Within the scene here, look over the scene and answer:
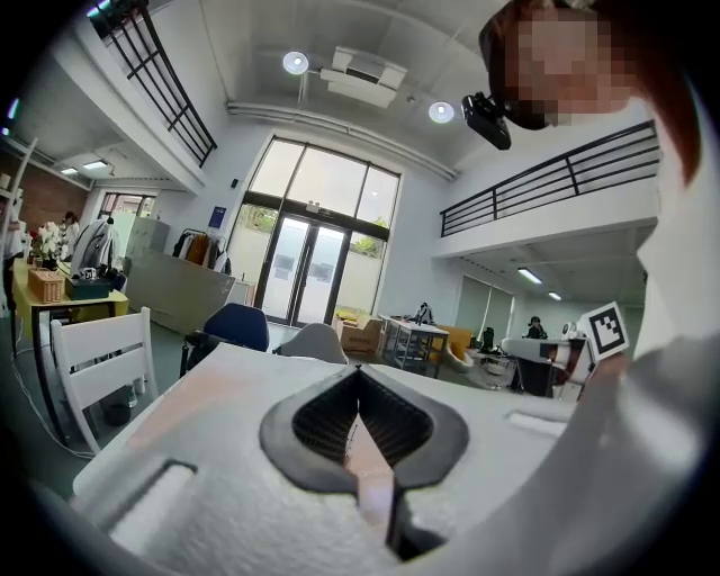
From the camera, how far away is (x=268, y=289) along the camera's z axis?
135.42 inches

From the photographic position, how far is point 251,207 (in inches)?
129.47

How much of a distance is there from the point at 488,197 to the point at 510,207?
0.593m

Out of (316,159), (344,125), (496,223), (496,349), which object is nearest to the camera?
(496,223)

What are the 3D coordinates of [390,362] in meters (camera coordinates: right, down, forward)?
(0.533, 1.346, 2.702)

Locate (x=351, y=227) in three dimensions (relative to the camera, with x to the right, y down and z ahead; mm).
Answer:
(-183, -1305, 3866)

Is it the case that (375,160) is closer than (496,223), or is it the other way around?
(496,223)

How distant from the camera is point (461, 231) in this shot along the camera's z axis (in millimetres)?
3366

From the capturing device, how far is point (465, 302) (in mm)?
4587

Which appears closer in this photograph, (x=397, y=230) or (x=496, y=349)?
(x=397, y=230)

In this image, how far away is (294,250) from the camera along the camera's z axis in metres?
3.580

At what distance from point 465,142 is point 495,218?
105.22 inches

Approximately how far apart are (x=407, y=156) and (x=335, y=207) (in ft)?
7.565

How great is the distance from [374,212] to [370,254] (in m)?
1.097

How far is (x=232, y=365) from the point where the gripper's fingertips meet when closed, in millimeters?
615

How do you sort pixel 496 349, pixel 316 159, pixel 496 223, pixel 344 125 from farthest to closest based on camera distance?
pixel 496 349 > pixel 316 159 > pixel 344 125 > pixel 496 223

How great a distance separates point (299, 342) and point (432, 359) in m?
2.932

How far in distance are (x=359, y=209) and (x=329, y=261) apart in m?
1.478

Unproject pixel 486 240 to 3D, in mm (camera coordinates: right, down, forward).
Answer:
(2373, -810, 2700)

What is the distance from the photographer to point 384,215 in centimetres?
412.1

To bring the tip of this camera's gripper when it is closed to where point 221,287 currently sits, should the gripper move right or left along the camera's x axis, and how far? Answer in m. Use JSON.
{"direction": "left", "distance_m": 1.993}

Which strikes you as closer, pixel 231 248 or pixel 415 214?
pixel 231 248

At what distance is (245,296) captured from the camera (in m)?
2.816

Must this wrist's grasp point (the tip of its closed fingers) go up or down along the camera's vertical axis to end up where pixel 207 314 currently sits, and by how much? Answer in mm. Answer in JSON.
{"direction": "down", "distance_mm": 387}

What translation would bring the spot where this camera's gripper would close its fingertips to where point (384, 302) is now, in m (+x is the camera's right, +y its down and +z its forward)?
(0.554, 0.369, 3.709)

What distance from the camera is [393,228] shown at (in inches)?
154.31

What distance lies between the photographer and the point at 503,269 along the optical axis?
13.632ft
